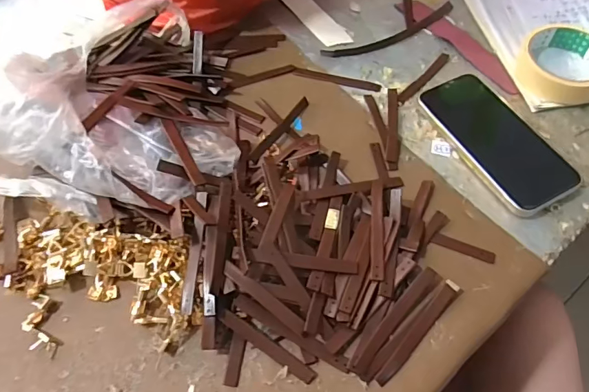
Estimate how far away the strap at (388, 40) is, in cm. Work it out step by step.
Edge pixels: (324, 56), (452, 7)
True size ≈ 15.7 cm
Apparent size = √((452 − 324)² + (56 − 7)²) = 137 px
Focal length ≈ 450 px
Depth = focal length × true size / apparent size = 450 × 15.7 / 137 = 51.6 cm
